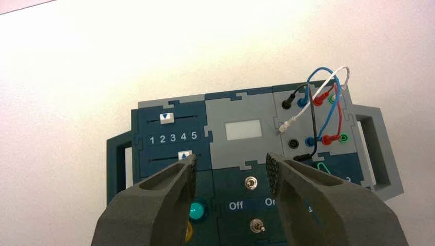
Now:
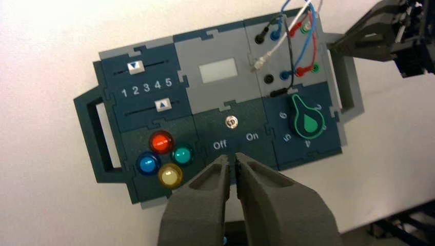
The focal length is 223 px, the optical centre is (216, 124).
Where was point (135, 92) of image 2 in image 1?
[162, 140]
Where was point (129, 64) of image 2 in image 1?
[161, 114]
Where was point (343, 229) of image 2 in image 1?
out of view
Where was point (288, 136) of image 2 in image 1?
hidden
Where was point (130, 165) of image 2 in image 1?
hidden
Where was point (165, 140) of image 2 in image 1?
hidden
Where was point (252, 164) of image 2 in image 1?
on the gripper
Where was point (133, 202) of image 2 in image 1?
out of view
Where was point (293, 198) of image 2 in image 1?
on the gripper
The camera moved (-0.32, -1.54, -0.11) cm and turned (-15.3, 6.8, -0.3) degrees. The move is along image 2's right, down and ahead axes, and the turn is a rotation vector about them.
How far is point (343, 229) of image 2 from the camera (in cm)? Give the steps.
Same point in image 1: out of view, so can't triangulate
Depth: about 42.0 cm
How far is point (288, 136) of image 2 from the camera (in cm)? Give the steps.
Same point in image 1: hidden, so can't triangulate
Depth: about 31.8 cm
